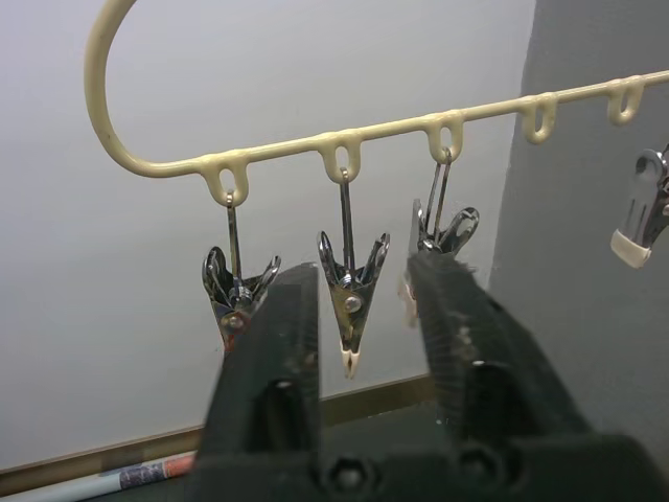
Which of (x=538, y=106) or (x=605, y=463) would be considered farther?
(x=538, y=106)

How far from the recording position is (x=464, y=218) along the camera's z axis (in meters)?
0.234

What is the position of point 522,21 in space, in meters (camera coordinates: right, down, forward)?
(0.364, -0.452, 0.806)

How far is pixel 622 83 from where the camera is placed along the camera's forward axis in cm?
21.3

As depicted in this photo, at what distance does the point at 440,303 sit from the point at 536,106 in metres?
0.175

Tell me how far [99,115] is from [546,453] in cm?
15.5

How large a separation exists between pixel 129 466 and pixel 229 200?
0.993m

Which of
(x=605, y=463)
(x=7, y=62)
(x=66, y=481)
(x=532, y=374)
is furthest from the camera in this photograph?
(x=66, y=481)

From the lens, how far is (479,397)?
0.215 feet

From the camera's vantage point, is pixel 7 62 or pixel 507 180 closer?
pixel 7 62

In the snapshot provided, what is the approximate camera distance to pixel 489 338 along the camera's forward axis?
0.229ft

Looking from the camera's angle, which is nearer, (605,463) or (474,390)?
(605,463)

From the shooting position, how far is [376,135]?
186mm

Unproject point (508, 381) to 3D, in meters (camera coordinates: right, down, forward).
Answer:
(0.027, 0.021, 0.065)

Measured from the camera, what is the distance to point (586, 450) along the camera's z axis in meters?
0.046

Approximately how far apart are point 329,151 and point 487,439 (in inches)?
5.52

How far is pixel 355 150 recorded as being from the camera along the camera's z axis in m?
0.184

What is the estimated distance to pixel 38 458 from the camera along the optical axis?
872 mm

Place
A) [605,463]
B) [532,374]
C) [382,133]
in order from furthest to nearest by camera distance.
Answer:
[382,133], [532,374], [605,463]

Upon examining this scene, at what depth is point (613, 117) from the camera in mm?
225

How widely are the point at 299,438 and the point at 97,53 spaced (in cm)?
13.4

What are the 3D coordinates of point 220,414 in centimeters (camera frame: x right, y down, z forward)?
(-1.8, 2.5, 6.2)
